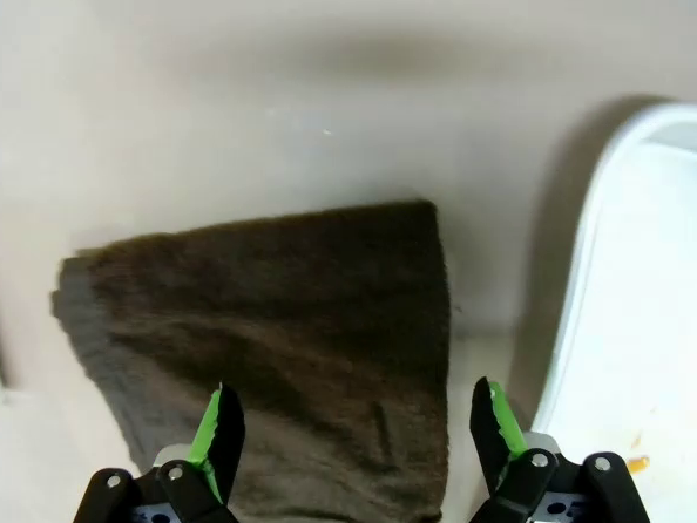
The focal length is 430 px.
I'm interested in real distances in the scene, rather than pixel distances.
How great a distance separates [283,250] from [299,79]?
61 mm

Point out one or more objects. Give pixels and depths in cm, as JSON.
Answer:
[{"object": "tray", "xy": [651, 284], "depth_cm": 15.3}]

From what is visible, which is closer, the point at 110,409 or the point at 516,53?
the point at 516,53

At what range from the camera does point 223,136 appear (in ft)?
0.48

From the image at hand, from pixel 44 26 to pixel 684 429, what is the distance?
1.272 ft

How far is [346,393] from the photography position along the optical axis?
0.17 m

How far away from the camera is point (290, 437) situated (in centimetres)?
17.0

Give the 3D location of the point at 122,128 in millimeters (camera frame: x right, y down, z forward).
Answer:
(-89, -53, 147)

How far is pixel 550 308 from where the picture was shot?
6.32 inches

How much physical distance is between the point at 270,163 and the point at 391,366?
0.09 metres

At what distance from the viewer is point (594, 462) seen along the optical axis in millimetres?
78

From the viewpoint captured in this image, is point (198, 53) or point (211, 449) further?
point (198, 53)

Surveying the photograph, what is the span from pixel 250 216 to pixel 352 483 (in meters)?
0.13

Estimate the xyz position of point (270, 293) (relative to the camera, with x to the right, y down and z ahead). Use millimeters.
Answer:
(-28, 12, 154)

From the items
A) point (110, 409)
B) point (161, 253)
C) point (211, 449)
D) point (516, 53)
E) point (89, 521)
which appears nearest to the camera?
point (89, 521)

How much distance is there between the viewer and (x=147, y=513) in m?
0.08

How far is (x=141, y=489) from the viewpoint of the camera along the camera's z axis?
87mm

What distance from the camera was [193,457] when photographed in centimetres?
9.7
